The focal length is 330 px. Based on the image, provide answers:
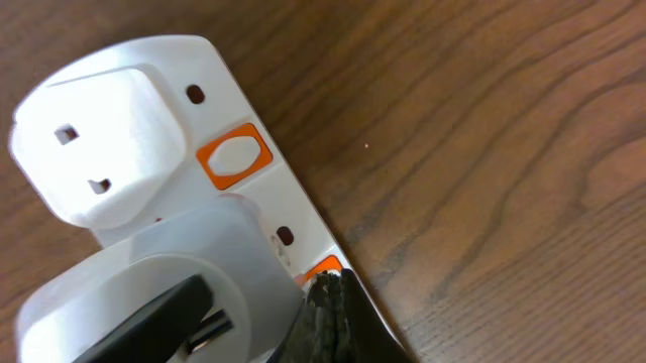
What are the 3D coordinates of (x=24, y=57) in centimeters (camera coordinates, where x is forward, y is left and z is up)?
(12.6, 11.4, 4.7)

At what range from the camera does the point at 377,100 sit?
5.24 inches

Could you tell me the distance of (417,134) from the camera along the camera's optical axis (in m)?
0.135

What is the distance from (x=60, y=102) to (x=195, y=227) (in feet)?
0.209

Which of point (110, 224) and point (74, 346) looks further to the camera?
point (110, 224)

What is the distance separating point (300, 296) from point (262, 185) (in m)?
0.041

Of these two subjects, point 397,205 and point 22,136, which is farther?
point 397,205

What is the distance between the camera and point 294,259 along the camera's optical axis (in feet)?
0.362

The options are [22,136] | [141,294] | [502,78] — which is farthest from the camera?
[502,78]

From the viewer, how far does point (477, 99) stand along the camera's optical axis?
0.444 feet

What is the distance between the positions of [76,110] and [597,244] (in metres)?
0.207

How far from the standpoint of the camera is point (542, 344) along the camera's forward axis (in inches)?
5.64

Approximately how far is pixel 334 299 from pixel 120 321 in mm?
49

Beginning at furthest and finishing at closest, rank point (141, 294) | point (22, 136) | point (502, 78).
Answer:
point (502, 78) → point (22, 136) → point (141, 294)

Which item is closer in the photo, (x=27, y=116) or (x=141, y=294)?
(x=141, y=294)

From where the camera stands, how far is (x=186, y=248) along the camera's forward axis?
76mm

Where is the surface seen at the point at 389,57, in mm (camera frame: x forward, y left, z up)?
(133, -28, 50)

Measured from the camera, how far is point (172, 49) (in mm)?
105

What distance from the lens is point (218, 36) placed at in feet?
0.421

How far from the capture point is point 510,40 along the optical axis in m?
0.135

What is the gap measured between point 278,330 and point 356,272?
0.203 feet

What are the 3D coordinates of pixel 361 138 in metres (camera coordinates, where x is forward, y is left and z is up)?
(0.134, -0.017, 0.017)

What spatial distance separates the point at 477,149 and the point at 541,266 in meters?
0.059
